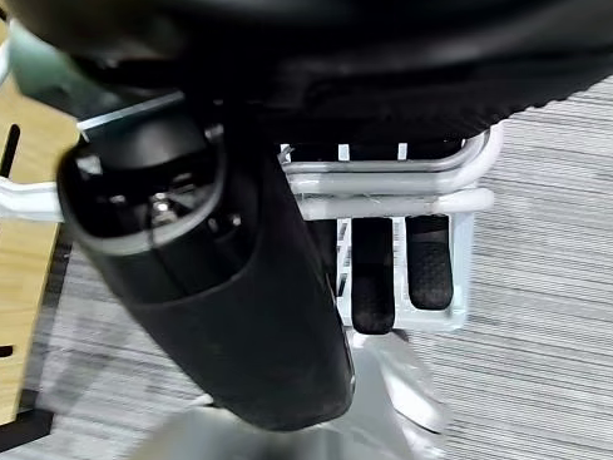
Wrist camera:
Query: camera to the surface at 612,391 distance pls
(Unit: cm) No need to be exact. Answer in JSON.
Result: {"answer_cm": 52}
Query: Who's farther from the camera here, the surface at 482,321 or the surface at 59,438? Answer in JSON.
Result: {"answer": "surface at 59,438"}
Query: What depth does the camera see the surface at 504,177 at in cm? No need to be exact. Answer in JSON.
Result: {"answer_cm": 62}
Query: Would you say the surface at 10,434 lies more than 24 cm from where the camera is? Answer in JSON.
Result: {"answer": true}
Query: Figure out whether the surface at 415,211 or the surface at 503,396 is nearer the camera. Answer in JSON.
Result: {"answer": "surface at 415,211"}
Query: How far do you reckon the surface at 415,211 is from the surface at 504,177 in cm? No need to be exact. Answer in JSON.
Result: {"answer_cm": 62}
